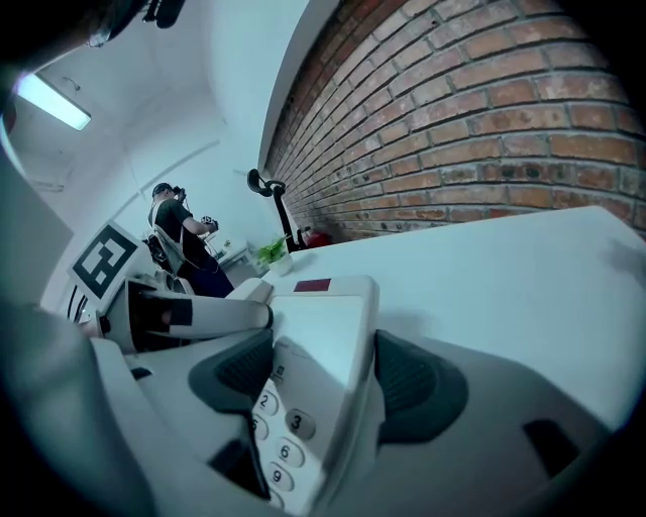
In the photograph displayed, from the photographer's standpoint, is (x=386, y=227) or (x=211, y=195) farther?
(x=211, y=195)

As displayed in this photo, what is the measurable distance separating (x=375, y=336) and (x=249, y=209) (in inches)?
80.67

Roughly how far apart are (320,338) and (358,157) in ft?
2.23

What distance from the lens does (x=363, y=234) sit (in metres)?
0.85

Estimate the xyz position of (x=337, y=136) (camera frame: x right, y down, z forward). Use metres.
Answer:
(0.069, -0.536, 0.569)

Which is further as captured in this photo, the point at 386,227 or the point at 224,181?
the point at 224,181

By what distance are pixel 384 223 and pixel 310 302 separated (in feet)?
2.16

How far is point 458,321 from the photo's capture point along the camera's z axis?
0.10m

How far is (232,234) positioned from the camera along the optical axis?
1737 millimetres

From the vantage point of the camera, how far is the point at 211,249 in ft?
5.43

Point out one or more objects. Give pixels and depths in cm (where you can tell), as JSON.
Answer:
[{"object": "person", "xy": [178, 236]}, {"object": "telephone", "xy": [315, 347], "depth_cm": 8.8}]

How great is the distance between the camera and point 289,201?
1.67 m

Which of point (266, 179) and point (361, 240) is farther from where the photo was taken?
point (266, 179)

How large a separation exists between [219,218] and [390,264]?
6.687 ft

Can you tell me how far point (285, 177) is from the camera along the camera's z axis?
1.34 m

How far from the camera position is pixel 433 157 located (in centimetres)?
33.0

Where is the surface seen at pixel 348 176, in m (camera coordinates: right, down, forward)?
(0.128, -0.393, 0.676)

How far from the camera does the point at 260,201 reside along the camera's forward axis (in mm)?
1820
